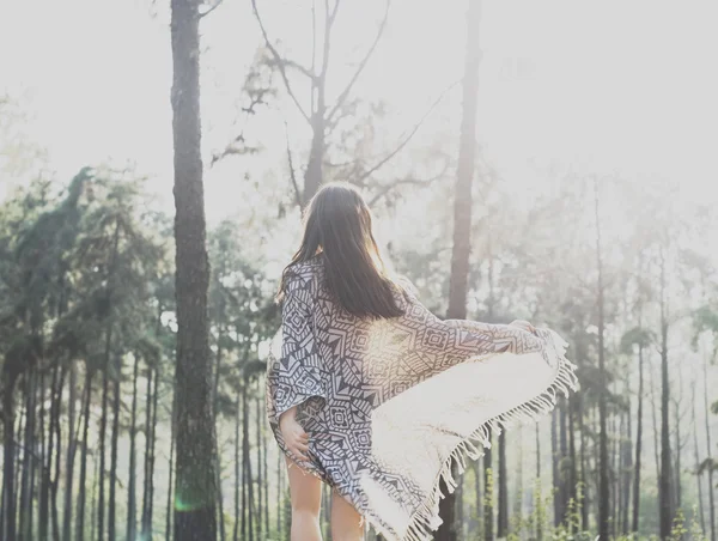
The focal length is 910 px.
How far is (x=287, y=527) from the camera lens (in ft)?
52.4

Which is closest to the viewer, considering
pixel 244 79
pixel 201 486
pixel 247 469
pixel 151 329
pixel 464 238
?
pixel 201 486

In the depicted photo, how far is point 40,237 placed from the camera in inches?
921

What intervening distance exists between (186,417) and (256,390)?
94.8 ft

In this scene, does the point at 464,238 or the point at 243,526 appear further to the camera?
the point at 243,526

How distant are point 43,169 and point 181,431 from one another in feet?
65.5

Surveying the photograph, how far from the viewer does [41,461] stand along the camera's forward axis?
27.2 metres

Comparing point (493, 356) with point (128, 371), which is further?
point (128, 371)

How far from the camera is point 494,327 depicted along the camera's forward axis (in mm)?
4629

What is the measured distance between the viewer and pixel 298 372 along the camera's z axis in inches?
160

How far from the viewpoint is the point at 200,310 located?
8.42 meters

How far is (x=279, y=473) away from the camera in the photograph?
4366 cm

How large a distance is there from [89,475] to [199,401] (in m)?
47.9

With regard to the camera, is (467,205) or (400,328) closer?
(400,328)

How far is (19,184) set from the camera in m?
25.9

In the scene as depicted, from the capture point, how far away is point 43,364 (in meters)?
25.6

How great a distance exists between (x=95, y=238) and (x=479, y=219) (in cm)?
1278

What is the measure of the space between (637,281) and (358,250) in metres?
21.7

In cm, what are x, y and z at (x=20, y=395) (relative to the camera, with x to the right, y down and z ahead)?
(-1094, 405, 2930)

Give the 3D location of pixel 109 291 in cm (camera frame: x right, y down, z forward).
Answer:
(-642, 54, 2330)

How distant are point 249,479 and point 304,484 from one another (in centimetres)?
3100

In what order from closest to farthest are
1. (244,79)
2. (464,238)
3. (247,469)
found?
(464,238), (244,79), (247,469)

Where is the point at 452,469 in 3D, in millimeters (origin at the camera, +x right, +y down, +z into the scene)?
(1315, 2789, 12672)
